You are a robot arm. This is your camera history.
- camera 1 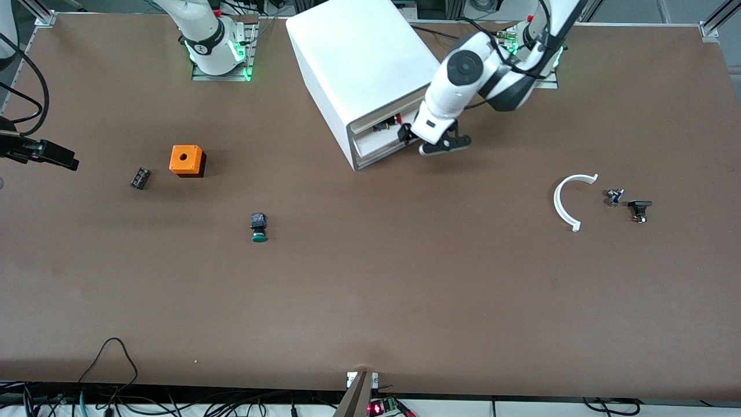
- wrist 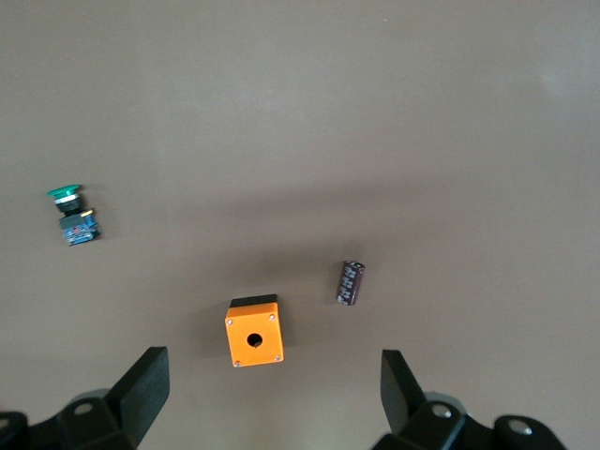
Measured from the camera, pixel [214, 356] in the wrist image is 58 cm away.
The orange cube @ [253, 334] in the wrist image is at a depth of 52 cm.
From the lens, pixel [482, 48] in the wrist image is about 49 cm away.
